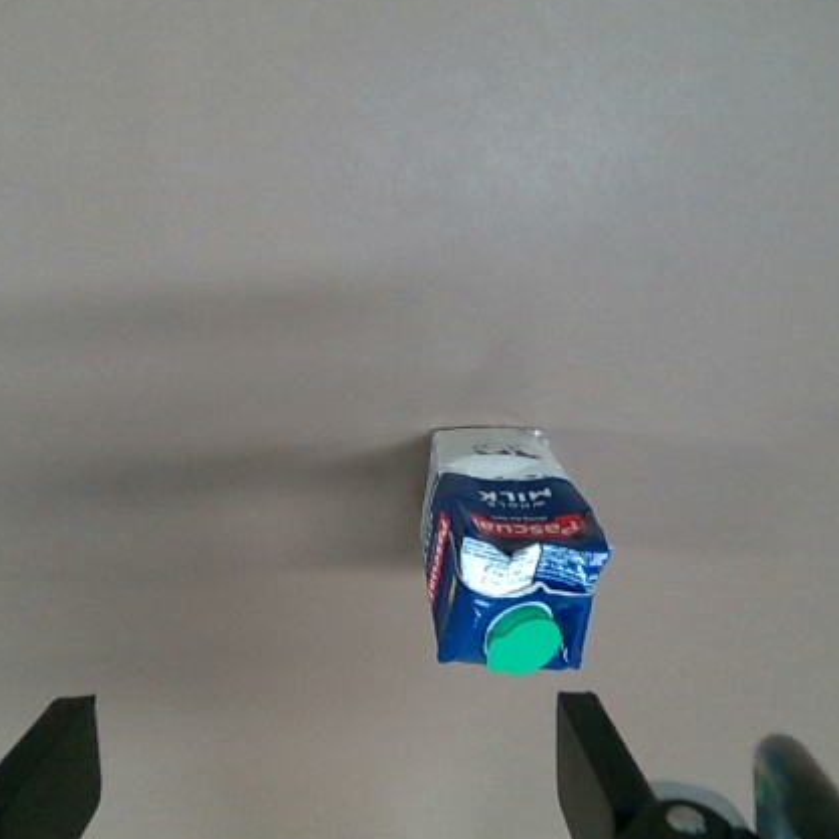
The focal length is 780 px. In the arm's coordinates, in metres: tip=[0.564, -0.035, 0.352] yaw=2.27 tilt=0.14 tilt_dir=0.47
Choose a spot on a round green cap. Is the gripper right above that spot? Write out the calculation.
Round green cap: pixel (524, 640)
Spot straight below the gripper: (373, 380)
Offset right in the image ≈ 0.069 m
Offset up in the image ≈ -0.074 m
Image right, in the arm's axes = (cos(yaw), sin(yaw)) = (cos(2.27), sin(2.27)) = (-0.644, 0.765)
Image up, in the arm's axes = (-sin(yaw), cos(yaw)) = (-0.765, -0.644)
Move = offset right × image right + offset up × image up = 0.069 × (-0.644, 0.765) + (-0.074) × (-0.765, -0.644) = (0.012, 0.100) m
Goal = tip + move = (0.564, -0.035) + (0.012, 0.100) = (0.576, 0.065) m
Length of the move = √(0.012² + 0.100²) = 0.101 m
Lined up (within 0.02 m)? 0.101 ≥ 0.02, so no
